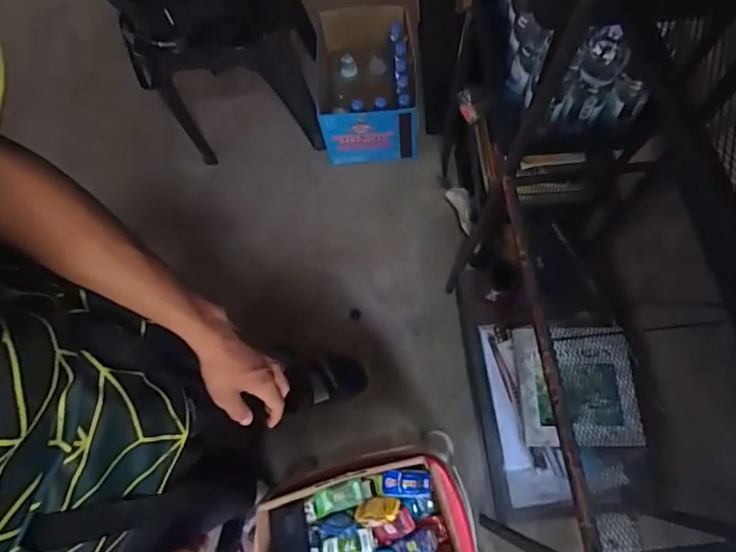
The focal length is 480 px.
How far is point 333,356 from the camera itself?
53.34 inches

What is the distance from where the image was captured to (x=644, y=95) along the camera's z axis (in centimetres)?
74.7

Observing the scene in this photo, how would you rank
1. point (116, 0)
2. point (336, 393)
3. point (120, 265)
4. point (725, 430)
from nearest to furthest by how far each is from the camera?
point (120, 265), point (725, 430), point (116, 0), point (336, 393)

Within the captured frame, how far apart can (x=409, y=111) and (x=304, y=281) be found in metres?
0.618

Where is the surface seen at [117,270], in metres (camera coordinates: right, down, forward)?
(-0.213, -0.006, 0.422)

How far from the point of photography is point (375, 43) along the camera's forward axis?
1579 millimetres

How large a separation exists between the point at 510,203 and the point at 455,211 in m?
0.592

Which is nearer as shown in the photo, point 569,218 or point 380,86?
point 569,218

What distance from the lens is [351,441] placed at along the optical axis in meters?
1.275

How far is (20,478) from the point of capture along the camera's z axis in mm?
358

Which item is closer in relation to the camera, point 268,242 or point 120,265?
point 120,265

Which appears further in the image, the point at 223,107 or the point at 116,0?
the point at 223,107

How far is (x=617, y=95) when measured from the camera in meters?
0.766

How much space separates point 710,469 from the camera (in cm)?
79.5

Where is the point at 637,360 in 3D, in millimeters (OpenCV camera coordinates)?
(586, 182, 1025)

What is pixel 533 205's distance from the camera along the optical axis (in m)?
1.105

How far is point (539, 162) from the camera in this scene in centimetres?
103.7

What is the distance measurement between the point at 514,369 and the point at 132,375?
0.781 metres

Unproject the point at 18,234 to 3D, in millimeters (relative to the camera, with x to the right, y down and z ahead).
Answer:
(-269, -33, 385)

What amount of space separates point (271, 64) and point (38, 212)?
1.014 metres

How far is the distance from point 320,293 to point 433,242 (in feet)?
1.262

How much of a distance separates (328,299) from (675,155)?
3.250 ft

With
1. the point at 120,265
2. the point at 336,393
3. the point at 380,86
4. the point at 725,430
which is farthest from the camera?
the point at 380,86
